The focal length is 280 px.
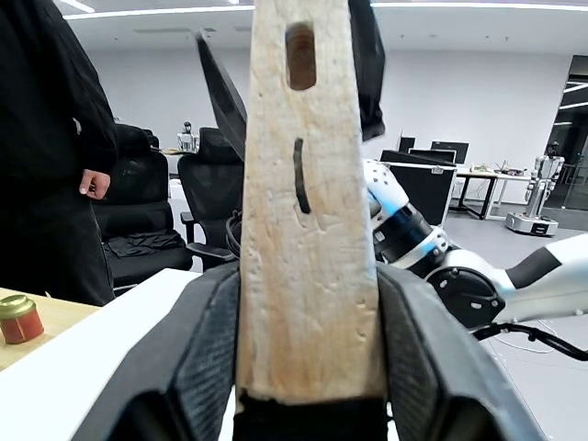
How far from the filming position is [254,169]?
0.082 metres

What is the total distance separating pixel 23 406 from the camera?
35.0 centimetres

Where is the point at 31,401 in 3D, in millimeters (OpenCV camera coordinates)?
(-356, 210, 358)

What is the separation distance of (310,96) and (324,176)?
0.087 ft

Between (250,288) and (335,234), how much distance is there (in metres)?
0.028

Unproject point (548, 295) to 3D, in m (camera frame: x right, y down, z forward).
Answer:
(0.239, 0.052, 0.269)

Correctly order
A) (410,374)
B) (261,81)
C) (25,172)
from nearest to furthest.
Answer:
(410,374), (261,81), (25,172)

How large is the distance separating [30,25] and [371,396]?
1.101 meters

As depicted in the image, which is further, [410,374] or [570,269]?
[570,269]

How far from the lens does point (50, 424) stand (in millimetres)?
332

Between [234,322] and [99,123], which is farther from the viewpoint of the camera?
[99,123]

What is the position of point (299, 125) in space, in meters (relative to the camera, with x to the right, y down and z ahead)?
(-0.001, -0.035, 0.084)

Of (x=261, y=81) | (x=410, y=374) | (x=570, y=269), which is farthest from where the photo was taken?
(x=570, y=269)

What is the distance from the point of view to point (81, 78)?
75.7 centimetres

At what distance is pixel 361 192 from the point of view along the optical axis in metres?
0.081

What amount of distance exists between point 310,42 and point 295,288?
79mm

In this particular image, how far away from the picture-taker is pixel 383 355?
2.84 inches

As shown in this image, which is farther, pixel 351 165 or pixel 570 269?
pixel 570 269

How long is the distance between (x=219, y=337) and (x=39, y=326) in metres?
0.620

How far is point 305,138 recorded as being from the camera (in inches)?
3.26

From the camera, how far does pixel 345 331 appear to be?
0.073m

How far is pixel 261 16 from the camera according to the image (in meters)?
0.091
